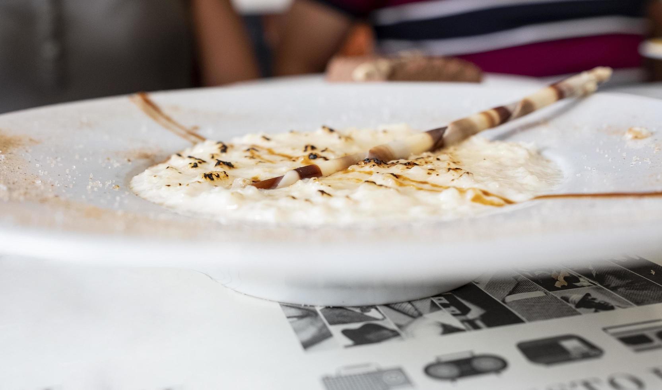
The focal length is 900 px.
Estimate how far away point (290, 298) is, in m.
0.262
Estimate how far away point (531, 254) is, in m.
0.213
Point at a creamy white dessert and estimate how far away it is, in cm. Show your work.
Position in the image: (349, 188)
Opposite edges: (131, 181), (561, 175)
Apparent span = √((561 - 131)² + (181 - 175)²) = 430 px
Physical span ≈ 13.7 cm
Depth = focal length · physical span / apparent span = 900 · 13.7 / 430 = 28.7 cm
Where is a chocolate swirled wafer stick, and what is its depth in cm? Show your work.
Position in the image: (453, 127)
Opposite edges: (257, 186), (609, 75)
Apparent span = √((609 - 257)² + (186 - 75)²) = 369 px
Physical span ≈ 13.5 cm
Depth = focal length · physical span / apparent span = 900 · 13.5 / 369 = 32.9 cm
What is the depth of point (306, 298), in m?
0.260
